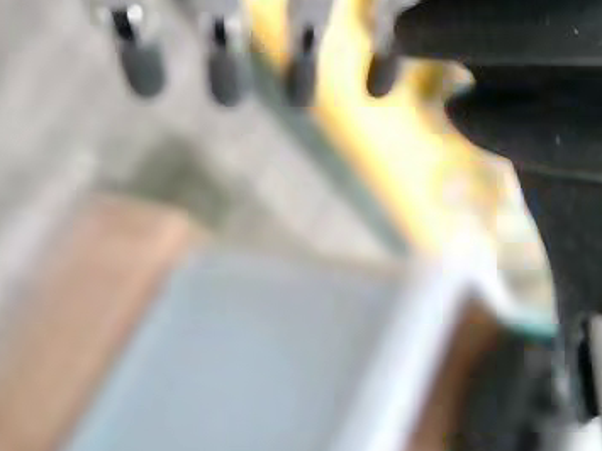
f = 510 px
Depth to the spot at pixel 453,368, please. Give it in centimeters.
About 39.2 cm from the camera.
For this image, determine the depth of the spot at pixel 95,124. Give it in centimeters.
Approximately 62.7 cm.
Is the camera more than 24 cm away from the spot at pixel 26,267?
yes
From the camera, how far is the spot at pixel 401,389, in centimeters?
Roughly 38.1 cm from the viewpoint.
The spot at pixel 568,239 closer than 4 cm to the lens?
no
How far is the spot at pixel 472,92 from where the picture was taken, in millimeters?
Roughly 72 mm.
